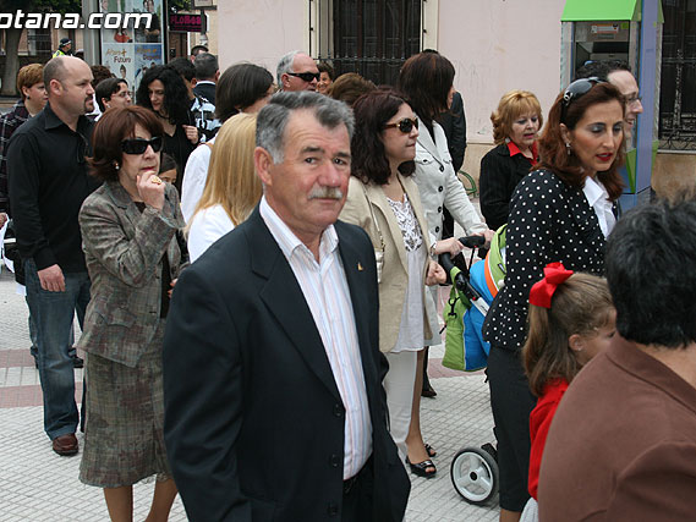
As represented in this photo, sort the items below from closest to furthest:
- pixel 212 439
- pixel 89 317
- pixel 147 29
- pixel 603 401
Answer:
pixel 603 401, pixel 212 439, pixel 89 317, pixel 147 29

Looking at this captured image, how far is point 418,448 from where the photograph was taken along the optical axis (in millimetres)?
4979

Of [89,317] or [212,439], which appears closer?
[212,439]

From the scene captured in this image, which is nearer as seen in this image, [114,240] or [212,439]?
[212,439]

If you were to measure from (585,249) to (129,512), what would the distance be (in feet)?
7.10

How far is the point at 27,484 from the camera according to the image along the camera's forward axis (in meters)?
4.82

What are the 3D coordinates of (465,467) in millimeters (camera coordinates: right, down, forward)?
(594, 1045, 4558)

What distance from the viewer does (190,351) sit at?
7.29 ft

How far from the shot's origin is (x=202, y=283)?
87.1 inches

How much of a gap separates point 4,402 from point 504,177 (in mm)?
3613

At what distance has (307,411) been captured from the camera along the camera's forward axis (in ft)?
7.54

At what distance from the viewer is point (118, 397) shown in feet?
12.6

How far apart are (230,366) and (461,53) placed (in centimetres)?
1264

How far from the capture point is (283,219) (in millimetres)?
2444

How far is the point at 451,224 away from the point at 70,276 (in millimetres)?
2563

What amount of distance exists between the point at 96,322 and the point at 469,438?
8.04 ft

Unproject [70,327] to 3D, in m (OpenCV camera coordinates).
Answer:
(-1.63, 0.39, 5.34)

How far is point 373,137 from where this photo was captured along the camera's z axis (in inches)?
176

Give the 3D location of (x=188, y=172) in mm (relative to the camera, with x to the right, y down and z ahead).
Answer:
(-799, -443, 4556)

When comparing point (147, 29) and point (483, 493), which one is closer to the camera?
point (483, 493)

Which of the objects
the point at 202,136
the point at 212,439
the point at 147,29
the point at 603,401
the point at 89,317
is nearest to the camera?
the point at 603,401

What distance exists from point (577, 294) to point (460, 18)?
39.3ft

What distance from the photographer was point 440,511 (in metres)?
4.47
